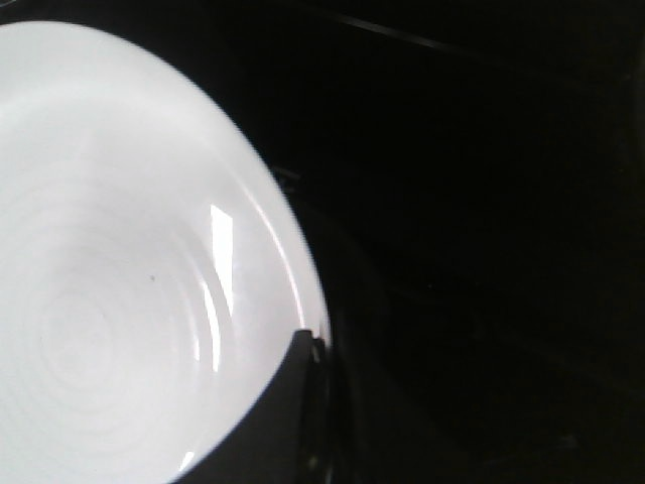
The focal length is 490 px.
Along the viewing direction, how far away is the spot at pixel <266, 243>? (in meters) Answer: Approx. 0.132 meters.
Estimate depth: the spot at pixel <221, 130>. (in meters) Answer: Approx. 0.137 meters.
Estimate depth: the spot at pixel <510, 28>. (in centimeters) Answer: Approx. 19.4 centimeters.
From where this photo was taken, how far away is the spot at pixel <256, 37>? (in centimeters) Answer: Approx. 21.8 centimeters.
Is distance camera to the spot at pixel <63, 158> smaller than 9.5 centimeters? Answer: Nope.
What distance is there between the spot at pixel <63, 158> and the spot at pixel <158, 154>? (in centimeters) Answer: Approx. 2.8 centimeters.
